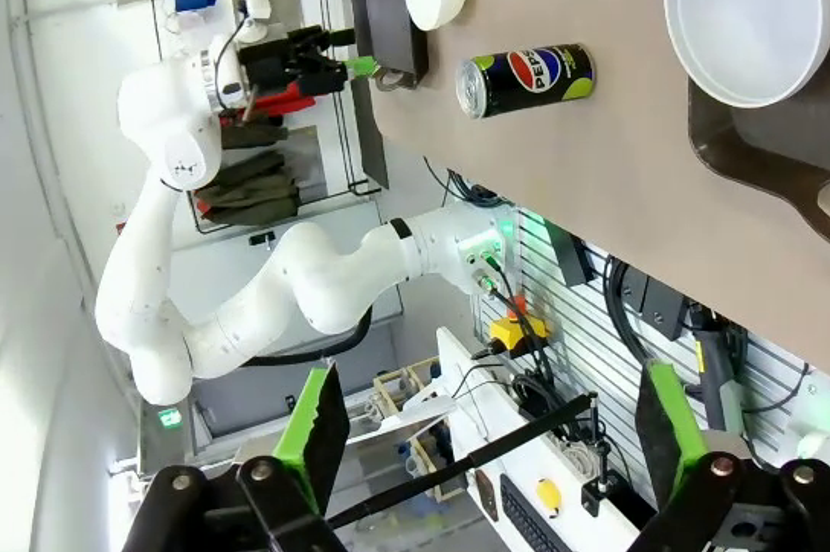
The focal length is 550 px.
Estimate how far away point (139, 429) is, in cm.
324.1
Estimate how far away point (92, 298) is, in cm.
308.2
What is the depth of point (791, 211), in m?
0.335
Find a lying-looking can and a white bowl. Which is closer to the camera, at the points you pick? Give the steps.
Lying-looking can: at (525, 78), depth ~ 44.7 cm
White bowl: at (748, 0), depth ~ 30.6 cm
Comparison: 30.6 < 44.7
Closer to the camera: white bowl
